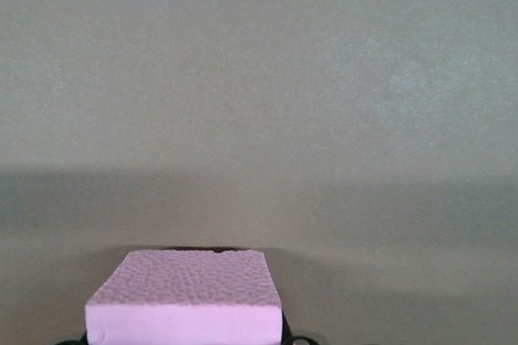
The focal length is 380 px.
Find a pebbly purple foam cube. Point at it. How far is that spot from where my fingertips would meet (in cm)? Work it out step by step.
Where the fingertips would meet: pixel (193, 307), depth ~ 16.4 cm
Pebbly purple foam cube: pixel (184, 324), depth ~ 11.5 cm
Forward = object depth - fingertip depth = 11.5 - 16.4 = -4.9 cm
Right of the fingertips ~ 0.0 cm
Down from the fingertips ~ -1.3 cm
Distance = sqrt(forward**2 + right**2 + down**2) = sqrt((-4.9)**2 + 0.0**2 + (-1.3)**2) = 5.1 cm
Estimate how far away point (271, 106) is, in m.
0.179
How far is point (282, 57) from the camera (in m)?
0.177
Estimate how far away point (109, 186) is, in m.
0.186
